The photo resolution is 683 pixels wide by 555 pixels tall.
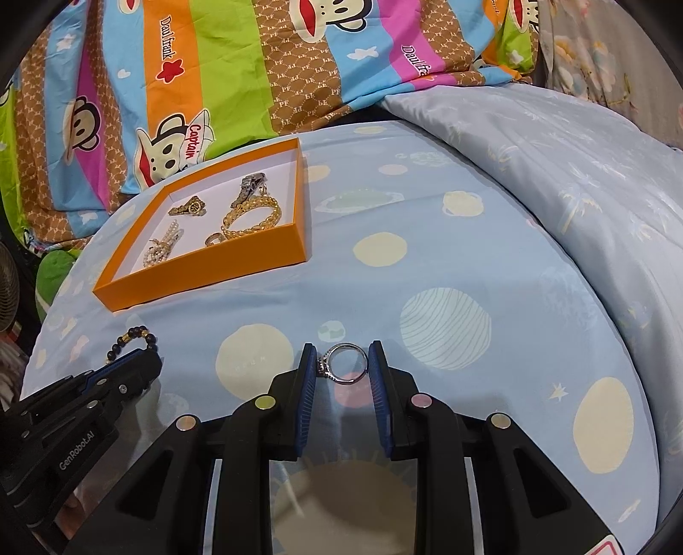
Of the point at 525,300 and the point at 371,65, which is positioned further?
the point at 371,65

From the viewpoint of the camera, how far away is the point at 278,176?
283mm

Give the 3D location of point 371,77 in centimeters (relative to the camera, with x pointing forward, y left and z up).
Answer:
(41.2, -5.7, 42.6)

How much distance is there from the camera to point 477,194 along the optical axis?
0.203m

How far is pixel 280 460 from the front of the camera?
2.60 inches

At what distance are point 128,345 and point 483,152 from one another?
360 millimetres

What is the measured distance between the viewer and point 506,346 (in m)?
0.115

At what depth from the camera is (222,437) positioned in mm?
66

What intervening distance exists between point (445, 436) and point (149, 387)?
17.0 centimetres

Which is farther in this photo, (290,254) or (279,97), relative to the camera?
(279,97)

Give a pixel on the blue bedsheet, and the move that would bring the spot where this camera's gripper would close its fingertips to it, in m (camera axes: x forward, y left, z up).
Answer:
(469,264), offset (0.024, -0.079, 0.051)

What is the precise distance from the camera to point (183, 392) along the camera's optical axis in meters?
0.125

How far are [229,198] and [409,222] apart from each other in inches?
8.12

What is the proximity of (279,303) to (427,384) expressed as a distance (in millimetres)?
96

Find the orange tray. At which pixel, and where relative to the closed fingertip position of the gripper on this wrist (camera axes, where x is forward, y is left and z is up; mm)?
(205, 273), offset (41, 99, 46)

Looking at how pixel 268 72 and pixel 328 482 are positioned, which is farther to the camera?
pixel 268 72

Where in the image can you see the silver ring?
[344,363]

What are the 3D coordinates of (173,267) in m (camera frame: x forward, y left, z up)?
(0.161, 0.122, 0.015)

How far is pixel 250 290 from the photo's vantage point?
0.552 ft

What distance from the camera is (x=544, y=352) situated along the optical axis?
10.6cm
